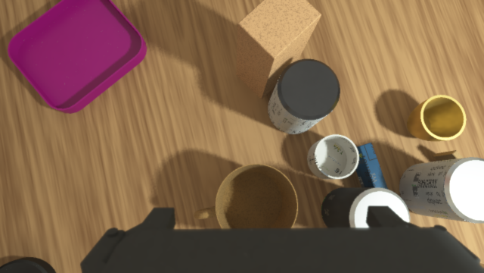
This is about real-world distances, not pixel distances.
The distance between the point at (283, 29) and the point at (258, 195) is 232mm.
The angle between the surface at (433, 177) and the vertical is 0 deg.
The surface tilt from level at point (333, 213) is 90 deg.
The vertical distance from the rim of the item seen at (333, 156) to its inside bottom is 39mm.
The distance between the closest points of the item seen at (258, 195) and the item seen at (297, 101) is 61mm.
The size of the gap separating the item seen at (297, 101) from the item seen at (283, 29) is 7mm.
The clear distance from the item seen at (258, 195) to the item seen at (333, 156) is 49mm.
